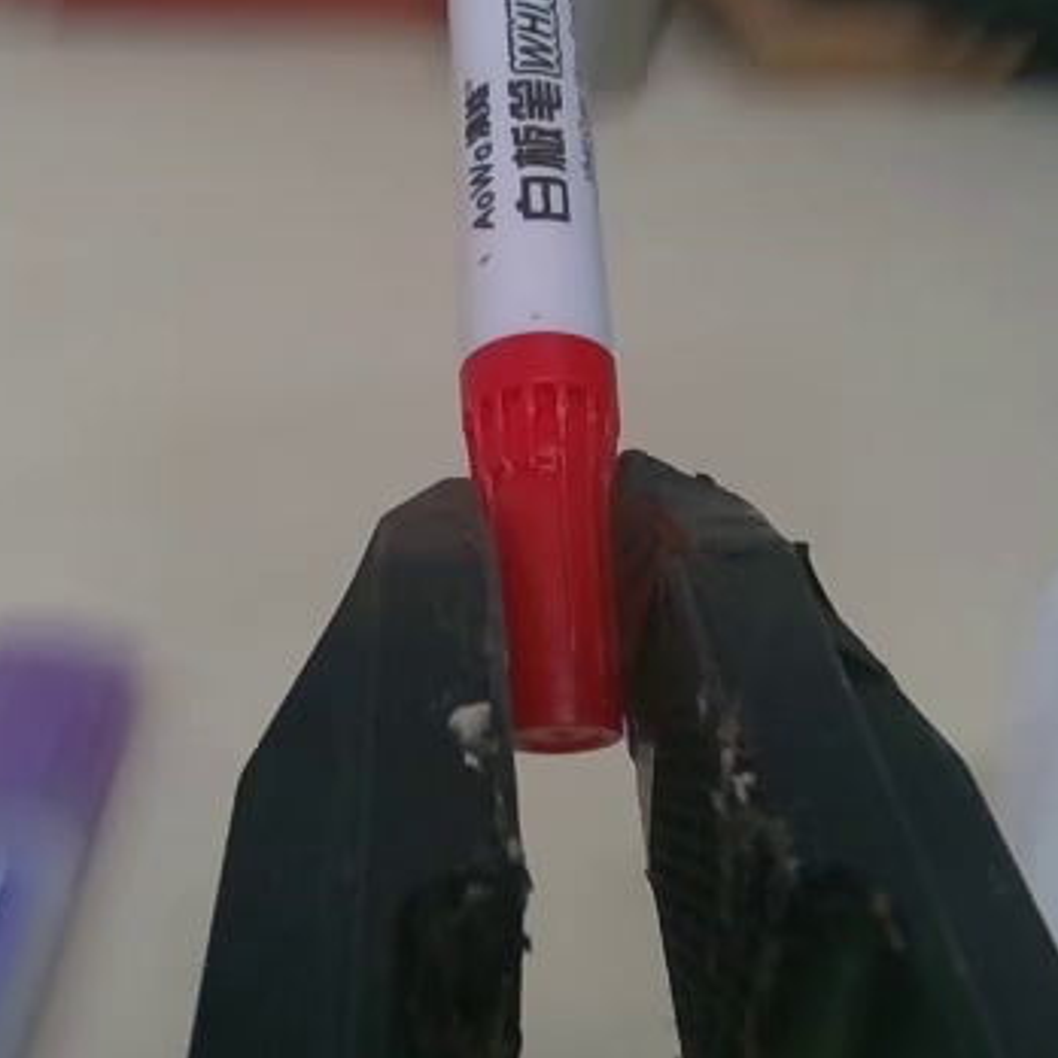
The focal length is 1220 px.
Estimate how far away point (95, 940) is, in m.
0.16
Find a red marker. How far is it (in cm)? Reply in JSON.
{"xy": [536, 378], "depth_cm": 10.0}
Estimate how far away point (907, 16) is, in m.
0.46
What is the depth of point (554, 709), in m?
0.09
